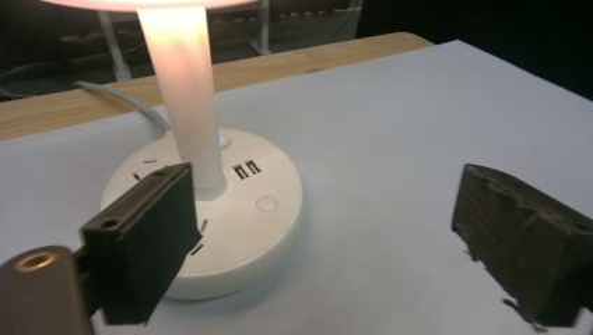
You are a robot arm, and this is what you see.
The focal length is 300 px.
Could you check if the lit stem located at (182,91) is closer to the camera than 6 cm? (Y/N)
N
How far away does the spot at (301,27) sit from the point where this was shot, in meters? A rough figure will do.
I'd estimate 2.03 m.
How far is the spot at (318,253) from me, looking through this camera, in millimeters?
Close to 189 mm.
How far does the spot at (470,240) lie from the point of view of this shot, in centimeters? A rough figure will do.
Maybe 9 cm.
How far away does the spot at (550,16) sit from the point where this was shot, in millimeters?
Approximately 581 mm.
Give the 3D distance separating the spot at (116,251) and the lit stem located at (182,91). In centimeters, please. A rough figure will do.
Straight line: 8 cm.
